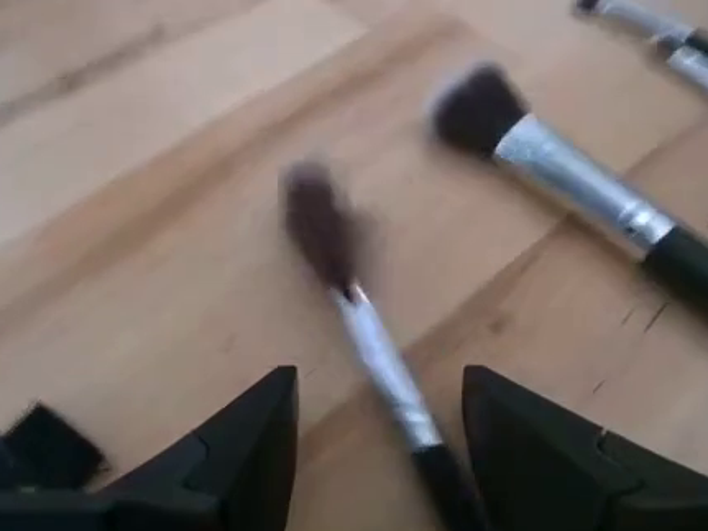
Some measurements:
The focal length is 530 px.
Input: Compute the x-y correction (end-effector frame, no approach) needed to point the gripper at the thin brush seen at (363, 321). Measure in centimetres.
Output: 0 centimetres left / 1 centimetre up
